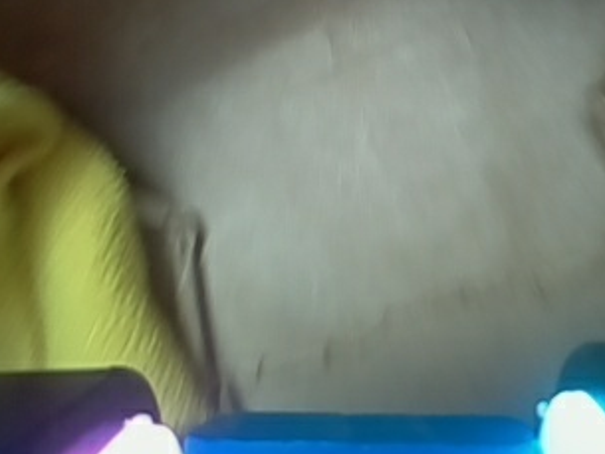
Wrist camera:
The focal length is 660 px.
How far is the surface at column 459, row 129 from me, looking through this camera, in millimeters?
About 148 millimeters.

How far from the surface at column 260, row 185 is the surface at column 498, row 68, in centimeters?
About 6.2 centimeters.

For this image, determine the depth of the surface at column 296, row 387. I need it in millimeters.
About 155 millimeters.

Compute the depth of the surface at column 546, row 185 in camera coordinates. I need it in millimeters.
About 144 millimeters.

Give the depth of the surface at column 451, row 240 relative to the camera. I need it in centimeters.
About 14.8 centimeters.

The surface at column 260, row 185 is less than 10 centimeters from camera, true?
No.

